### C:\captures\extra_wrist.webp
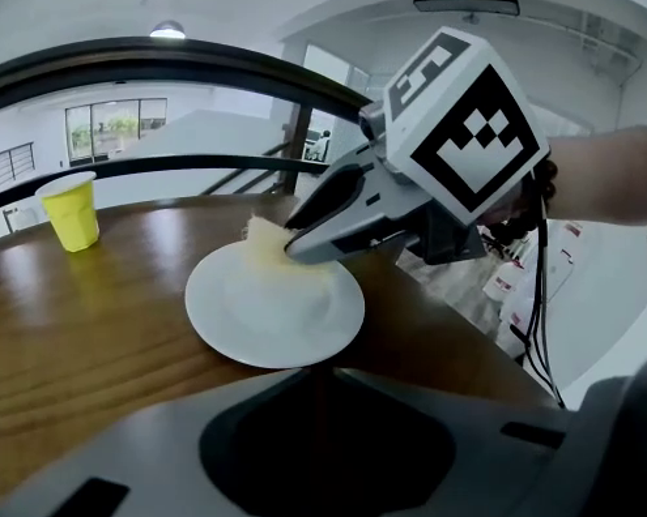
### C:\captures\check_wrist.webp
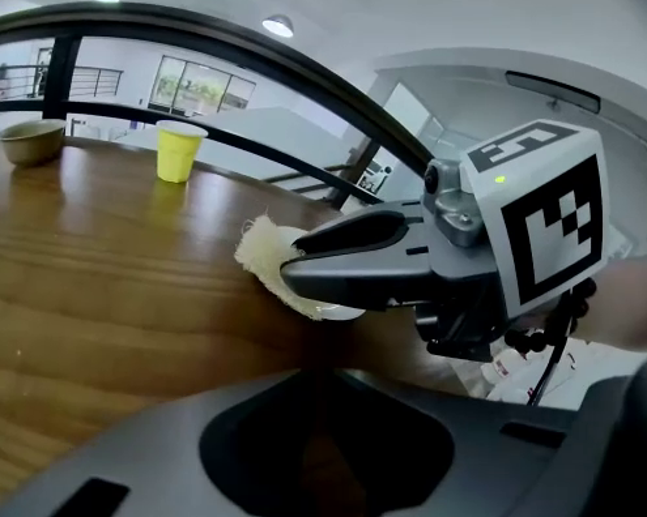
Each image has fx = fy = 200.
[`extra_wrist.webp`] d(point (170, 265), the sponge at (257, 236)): 4 in
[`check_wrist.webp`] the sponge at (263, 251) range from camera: 6 in
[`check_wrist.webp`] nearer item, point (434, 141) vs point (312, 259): point (312, 259)
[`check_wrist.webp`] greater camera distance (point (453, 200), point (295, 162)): point (295, 162)
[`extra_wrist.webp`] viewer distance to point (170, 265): 7 in
